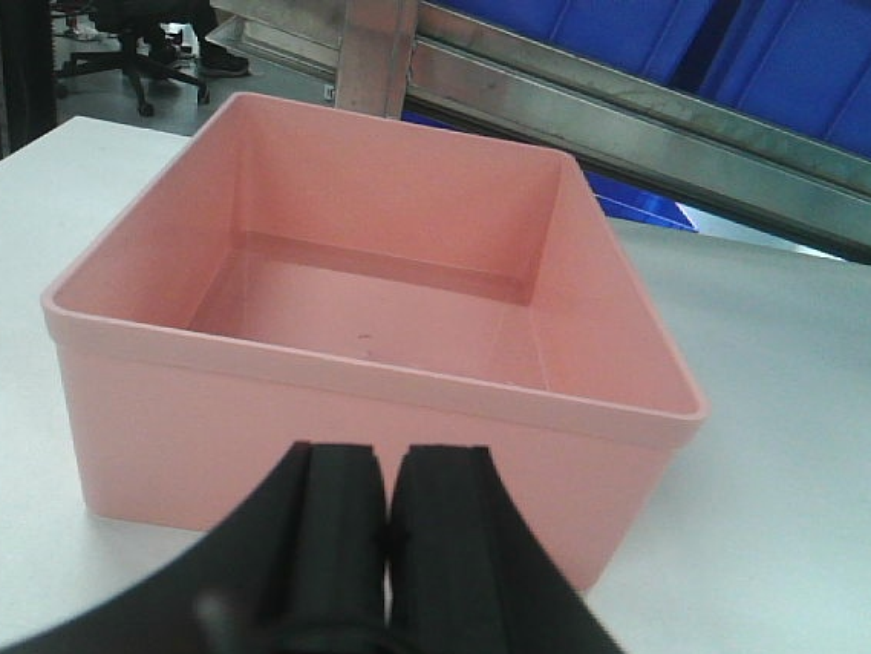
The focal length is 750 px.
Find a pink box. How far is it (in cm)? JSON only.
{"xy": [363, 415], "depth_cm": 26.6}
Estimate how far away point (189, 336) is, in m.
0.248
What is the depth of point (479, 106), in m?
0.721
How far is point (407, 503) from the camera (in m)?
0.096
